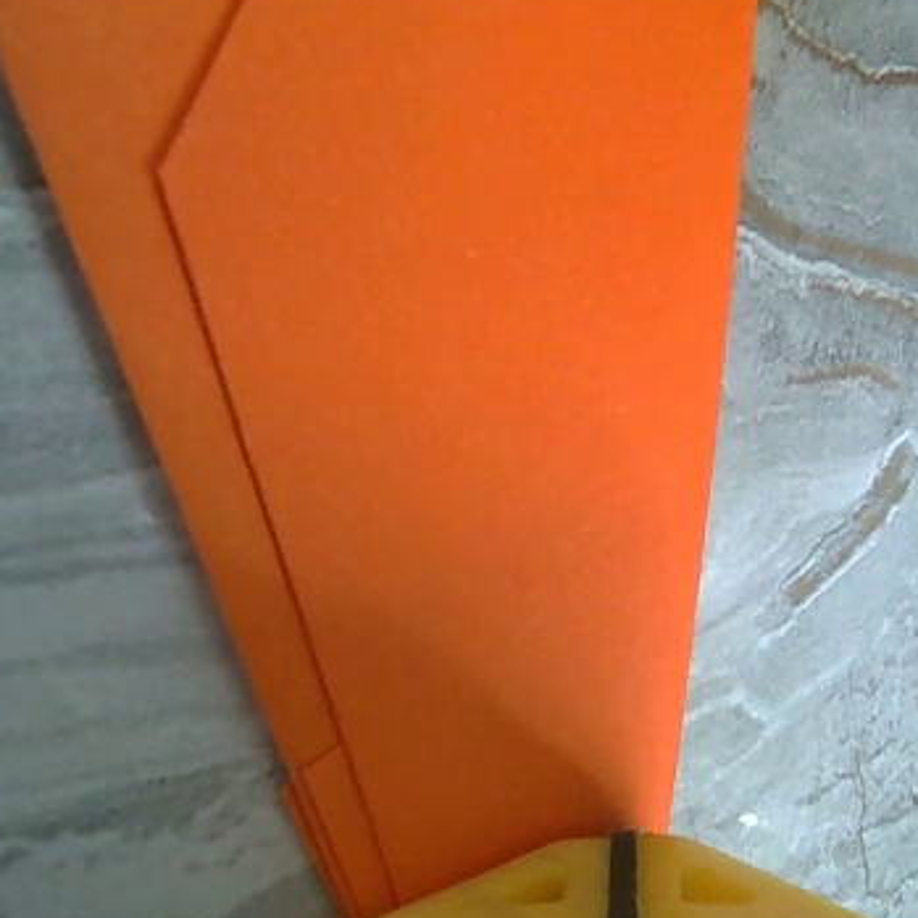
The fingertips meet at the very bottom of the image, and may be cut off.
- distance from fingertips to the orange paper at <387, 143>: 7 cm
